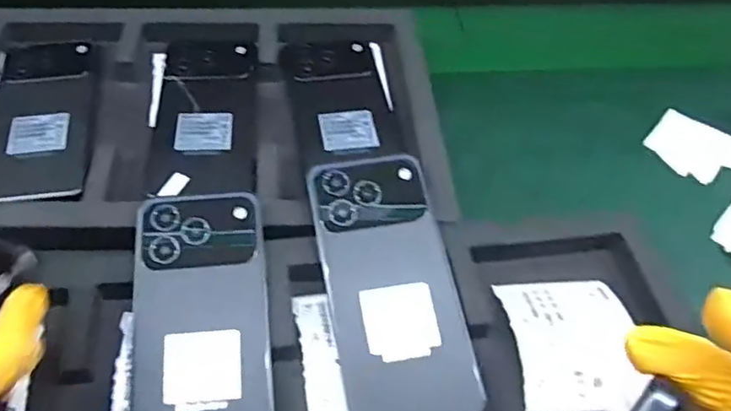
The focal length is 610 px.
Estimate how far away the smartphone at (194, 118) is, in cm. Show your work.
Edge pixels: (201, 40), (201, 194)
Actual size across the line of sight ≈ 12.0 cm
Apparent size = 194 − 40 = 154 px
Distance from the camera = focal length × actual size / apparent size = 610 × 12.0 / 154 = 47.5 cm
